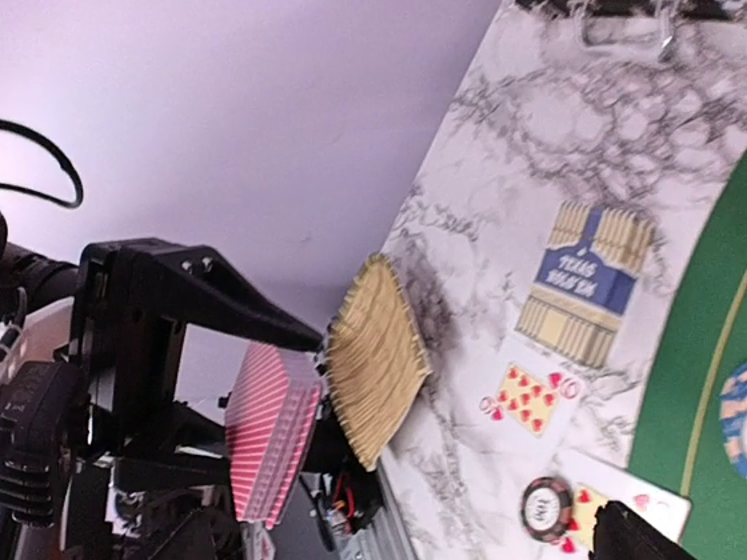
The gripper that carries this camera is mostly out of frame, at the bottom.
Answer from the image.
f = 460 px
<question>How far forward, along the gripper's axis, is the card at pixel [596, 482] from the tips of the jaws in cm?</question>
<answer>9.8 cm</answer>
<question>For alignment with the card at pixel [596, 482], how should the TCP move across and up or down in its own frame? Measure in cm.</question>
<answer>right 10.8 cm / down 9.9 cm</answer>
